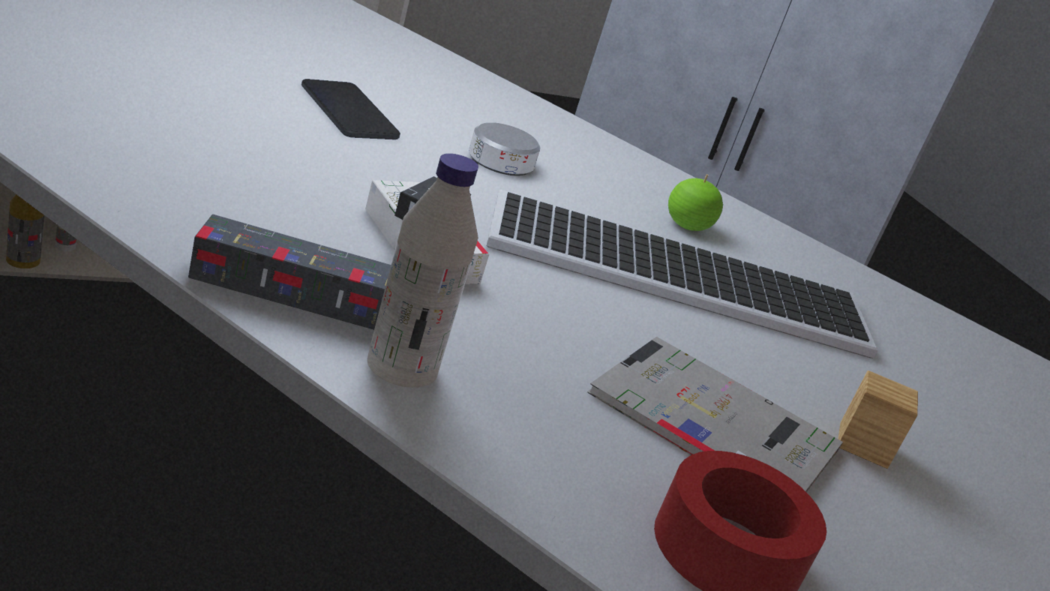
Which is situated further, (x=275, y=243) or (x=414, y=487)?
(x=275, y=243)

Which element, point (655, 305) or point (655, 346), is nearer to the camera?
point (655, 346)

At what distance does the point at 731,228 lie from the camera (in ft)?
4.564

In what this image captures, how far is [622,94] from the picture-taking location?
2.358m

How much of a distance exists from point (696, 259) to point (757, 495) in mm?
438

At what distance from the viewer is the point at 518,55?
13.857 ft

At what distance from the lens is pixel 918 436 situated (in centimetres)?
106.0

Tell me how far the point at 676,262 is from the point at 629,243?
0.186 ft

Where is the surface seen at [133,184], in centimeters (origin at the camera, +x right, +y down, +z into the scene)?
(-37.4, -10.6, 104.7)

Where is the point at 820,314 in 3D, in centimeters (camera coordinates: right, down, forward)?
(32.3, 2.1, 119.8)

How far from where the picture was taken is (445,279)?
2.759 feet

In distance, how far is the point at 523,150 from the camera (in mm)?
1321

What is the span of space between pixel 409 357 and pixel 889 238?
3.485 meters

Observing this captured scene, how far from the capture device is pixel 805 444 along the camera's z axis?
967 millimetres

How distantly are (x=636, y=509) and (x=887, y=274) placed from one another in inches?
122.15

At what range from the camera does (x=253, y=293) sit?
93.6 centimetres

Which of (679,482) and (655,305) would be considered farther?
(655,305)
